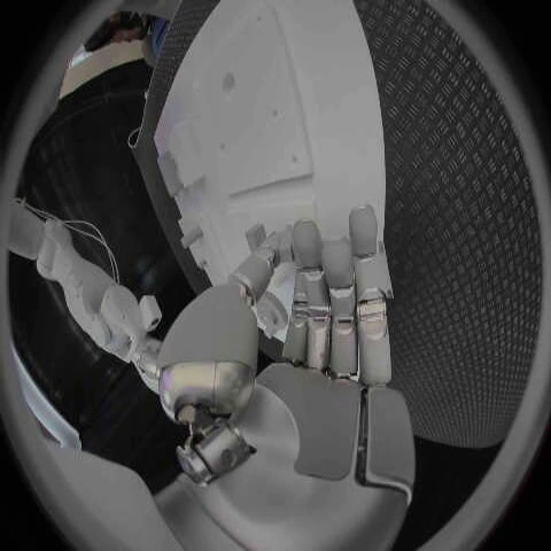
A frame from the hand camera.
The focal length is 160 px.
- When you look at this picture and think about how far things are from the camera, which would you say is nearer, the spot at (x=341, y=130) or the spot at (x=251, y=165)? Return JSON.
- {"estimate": "spot at (x=341, y=130)"}
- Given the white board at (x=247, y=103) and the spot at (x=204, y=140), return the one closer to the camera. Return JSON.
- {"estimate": "white board at (x=247, y=103)"}
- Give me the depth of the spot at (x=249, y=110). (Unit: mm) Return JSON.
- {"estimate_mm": 95}
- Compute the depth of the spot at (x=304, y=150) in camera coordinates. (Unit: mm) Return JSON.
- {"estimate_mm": 91}
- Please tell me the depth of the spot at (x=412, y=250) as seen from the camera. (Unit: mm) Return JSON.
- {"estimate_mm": 87}
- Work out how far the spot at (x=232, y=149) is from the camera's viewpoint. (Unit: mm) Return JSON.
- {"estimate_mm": 125}
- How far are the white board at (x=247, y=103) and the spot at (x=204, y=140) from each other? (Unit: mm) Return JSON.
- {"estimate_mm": 82}
